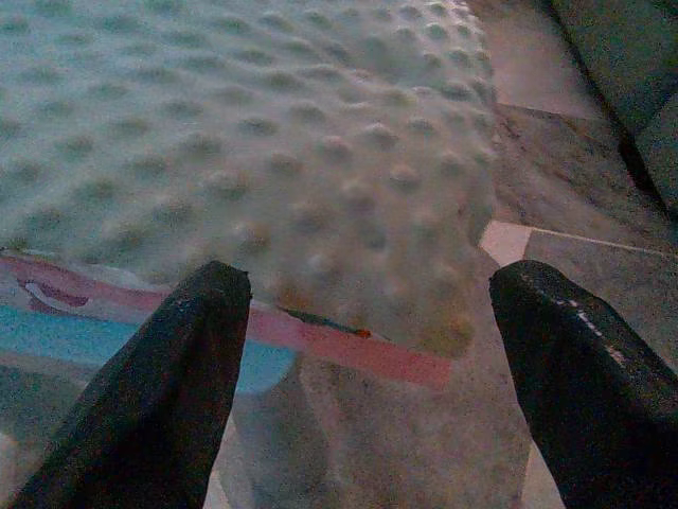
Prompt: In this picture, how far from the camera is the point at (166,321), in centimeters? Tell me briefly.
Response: The camera sees the point at (166,321) at a depth of 6.9cm.

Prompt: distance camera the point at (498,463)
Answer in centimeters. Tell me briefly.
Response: The point at (498,463) lies at roughly 47.4cm from the camera.

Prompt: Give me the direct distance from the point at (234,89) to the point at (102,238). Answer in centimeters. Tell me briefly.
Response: The direct distance between the point at (234,89) and the point at (102,238) works out to 5.9cm.

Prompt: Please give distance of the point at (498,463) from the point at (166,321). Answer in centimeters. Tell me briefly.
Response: Straight-line distance, the point at (498,463) to the point at (166,321): 50.5cm.

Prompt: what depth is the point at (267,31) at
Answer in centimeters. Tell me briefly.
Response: The point at (267,31) sits 15.0cm from the camera.

